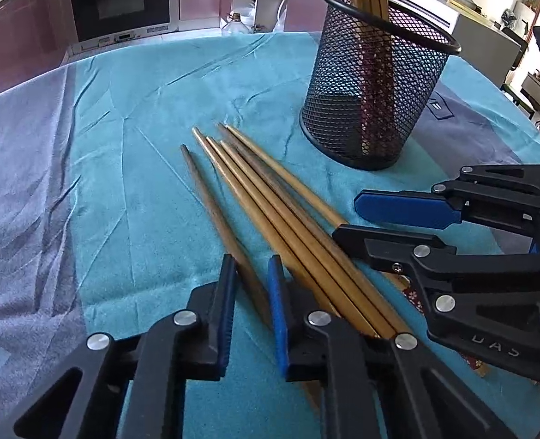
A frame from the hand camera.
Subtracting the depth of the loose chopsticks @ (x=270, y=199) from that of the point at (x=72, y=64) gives 0.04 m.
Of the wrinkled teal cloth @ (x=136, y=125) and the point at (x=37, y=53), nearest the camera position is the wrinkled teal cloth @ (x=136, y=125).
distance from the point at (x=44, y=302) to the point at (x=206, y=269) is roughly 0.08 m
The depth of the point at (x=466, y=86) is 0.31 m.
